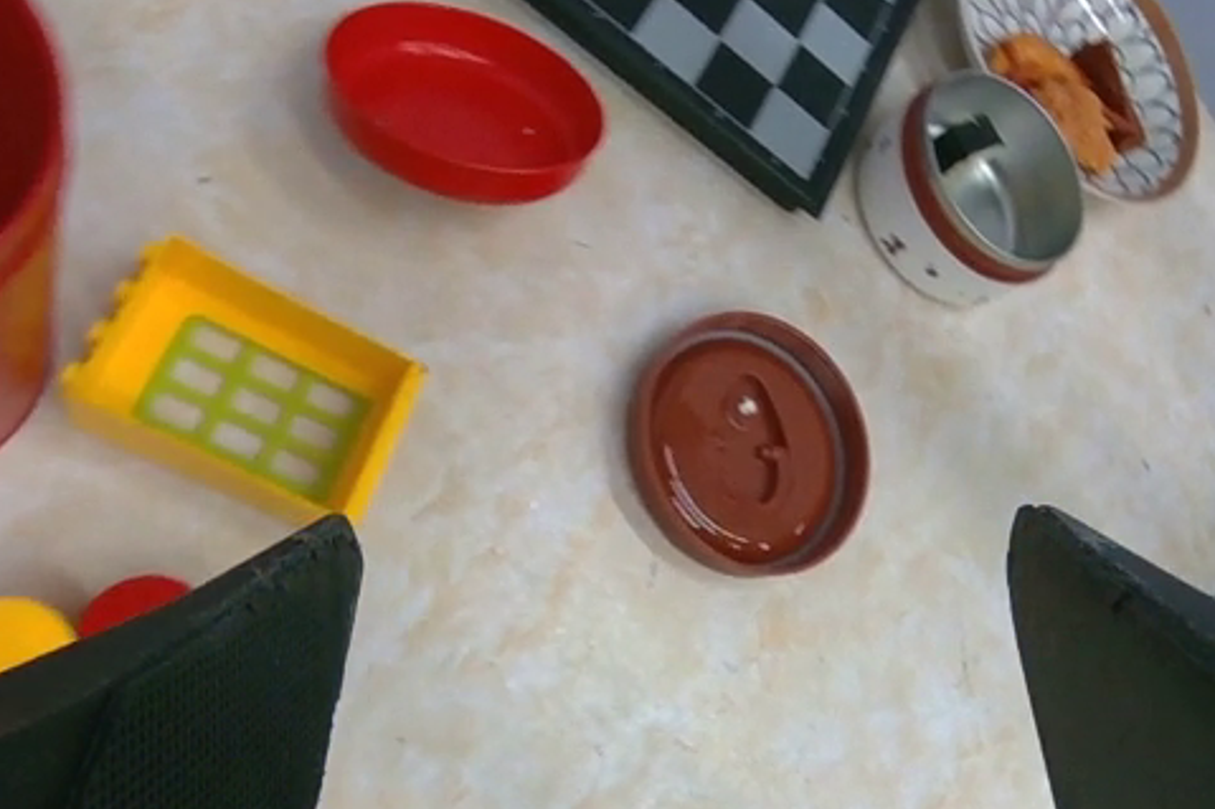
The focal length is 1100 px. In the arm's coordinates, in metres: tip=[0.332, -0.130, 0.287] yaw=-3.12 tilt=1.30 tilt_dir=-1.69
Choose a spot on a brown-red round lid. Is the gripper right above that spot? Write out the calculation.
Brown-red round lid: pixel (741, 417)
Where the gripper would land: (321, 720)
Gap right in the image ≈ 0.163 m
Gap up in the image ≈ 0.139 m
Image right, in the arm's axes = (cos(yaw), sin(yaw)) = (cos(-3.12), sin(-3.12)) = (-1.000, -0.022)
Image up, in the arm's axes = (-sin(yaw), cos(yaw)) = (0.022, -1.000)
Move = gap right · image right + gap up · image up = 0.163 · (-1.000, -0.022) + 0.139 · (0.022, -1.000) = (-0.160, -0.143) m
New position = tip + move = (0.332, -0.130) + (-0.160, -0.143) = (0.172, -0.273) m
Distance to move = √((-0.160)² + (-0.143)²) = 0.215 m
Lined up (within 0.02 m)? 0.215 ≥ 0.02, so no
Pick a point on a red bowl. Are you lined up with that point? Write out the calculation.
Red bowl: pixel (467, 107)
Where the gripper would land: (321, 720)
Gap right in the image ≈ 0.024 m
Gap up in the image ≈ 0.247 m
Image right, in the arm's axes = (cos(yaw), sin(yaw)) = (cos(-3.12), sin(-3.12)) = (-1.000, -0.022)
Image up, in the arm's axes = (-sin(yaw), cos(yaw)) = (0.022, -1.000)
Move = gap right · image right + gap up · image up = 0.024 · (-1.000, -0.022) + 0.247 · (0.022, -1.000) = (-0.019, -0.248) m
New position = tip + move = (0.332, -0.130) + (-0.019, -0.248) = (0.313, -0.378) m
Distance to move = √((-0.019)² + (-0.248)²) = 0.249 m
Lined up (within 0.02 m)? 0.249 ≥ 0.02, so no
